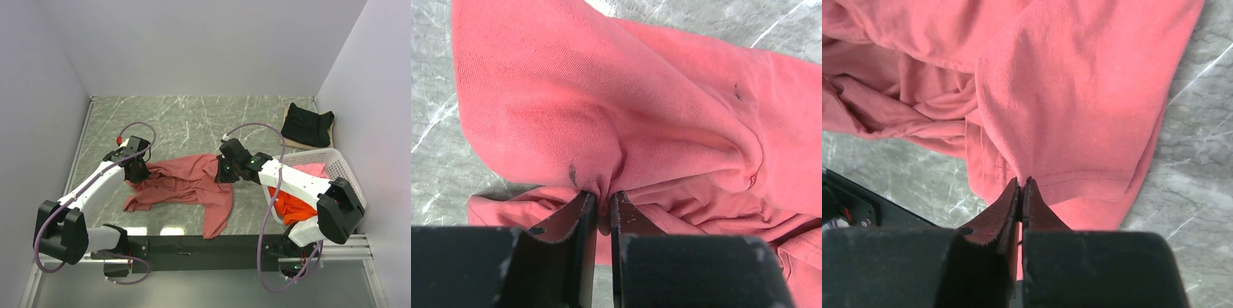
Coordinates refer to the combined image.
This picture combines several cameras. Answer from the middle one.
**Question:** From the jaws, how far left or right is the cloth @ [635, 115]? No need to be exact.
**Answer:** Right 2 cm.

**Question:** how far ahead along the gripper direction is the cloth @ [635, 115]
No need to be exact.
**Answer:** 3 cm.

